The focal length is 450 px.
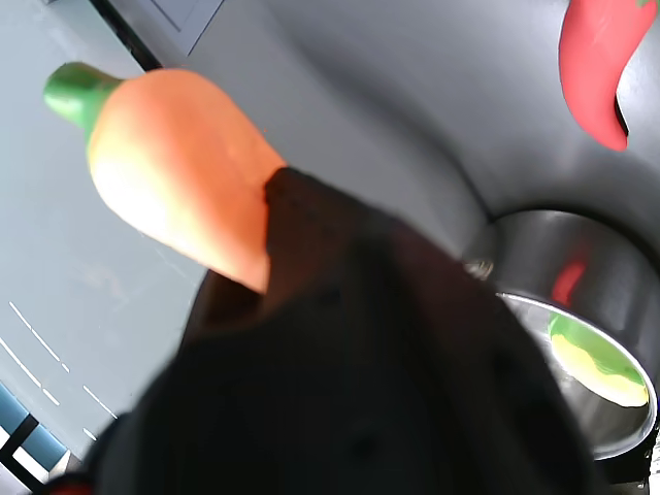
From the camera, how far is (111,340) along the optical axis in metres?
0.479

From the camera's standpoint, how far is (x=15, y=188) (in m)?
0.414

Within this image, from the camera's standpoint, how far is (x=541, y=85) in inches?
8.84

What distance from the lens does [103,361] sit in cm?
47.8

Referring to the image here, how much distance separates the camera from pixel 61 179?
436mm

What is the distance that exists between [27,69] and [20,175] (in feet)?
0.433

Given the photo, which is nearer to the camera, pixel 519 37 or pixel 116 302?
pixel 519 37

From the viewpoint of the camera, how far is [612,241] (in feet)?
0.767

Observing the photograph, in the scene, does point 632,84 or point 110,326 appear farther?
point 110,326

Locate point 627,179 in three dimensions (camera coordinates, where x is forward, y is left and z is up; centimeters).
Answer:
(22.2, -19.7, 4.5)

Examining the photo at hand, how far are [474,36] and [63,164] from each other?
17.29 inches

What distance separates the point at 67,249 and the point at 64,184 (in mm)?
76

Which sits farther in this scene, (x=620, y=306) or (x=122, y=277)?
(x=122, y=277)

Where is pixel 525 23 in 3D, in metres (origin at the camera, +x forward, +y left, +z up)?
(0.202, -0.118, 0.130)

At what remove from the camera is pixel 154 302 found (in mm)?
496

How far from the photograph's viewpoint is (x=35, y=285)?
0.440 metres

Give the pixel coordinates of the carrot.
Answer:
(176,187)

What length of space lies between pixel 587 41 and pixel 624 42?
2.1 centimetres
